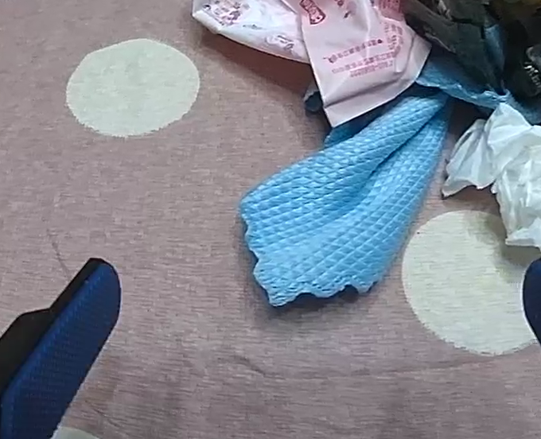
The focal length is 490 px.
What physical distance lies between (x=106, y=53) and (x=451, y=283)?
0.210 metres

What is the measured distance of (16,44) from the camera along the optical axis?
0.250m

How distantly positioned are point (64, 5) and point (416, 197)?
0.785 feet

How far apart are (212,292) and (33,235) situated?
0.264 feet

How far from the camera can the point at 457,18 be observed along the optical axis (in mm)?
189

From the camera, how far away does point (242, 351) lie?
17.5 centimetres

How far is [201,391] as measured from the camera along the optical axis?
167 mm

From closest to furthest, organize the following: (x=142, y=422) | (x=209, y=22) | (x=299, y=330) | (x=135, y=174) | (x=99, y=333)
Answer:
(x=99, y=333)
(x=142, y=422)
(x=299, y=330)
(x=135, y=174)
(x=209, y=22)

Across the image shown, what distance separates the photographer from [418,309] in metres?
0.186

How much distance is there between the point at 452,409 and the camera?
16.6 cm

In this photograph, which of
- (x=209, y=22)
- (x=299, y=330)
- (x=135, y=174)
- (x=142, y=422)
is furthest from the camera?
(x=209, y=22)

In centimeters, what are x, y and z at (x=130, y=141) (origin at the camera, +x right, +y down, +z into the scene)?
(-6.5, -3.4, 21.9)

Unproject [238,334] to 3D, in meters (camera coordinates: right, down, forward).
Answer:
(-0.012, 0.043, 0.178)

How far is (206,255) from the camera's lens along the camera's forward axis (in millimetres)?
194

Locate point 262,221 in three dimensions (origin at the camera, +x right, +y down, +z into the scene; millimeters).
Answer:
(-3, 1, 182)

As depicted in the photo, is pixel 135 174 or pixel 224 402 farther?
pixel 135 174

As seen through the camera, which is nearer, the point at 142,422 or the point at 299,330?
the point at 142,422

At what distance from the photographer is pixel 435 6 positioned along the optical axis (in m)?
0.201

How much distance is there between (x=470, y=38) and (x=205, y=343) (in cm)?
16.7

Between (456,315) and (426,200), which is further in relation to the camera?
(426,200)

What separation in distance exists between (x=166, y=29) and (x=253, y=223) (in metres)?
0.146

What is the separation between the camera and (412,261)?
197mm

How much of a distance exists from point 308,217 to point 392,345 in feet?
0.195
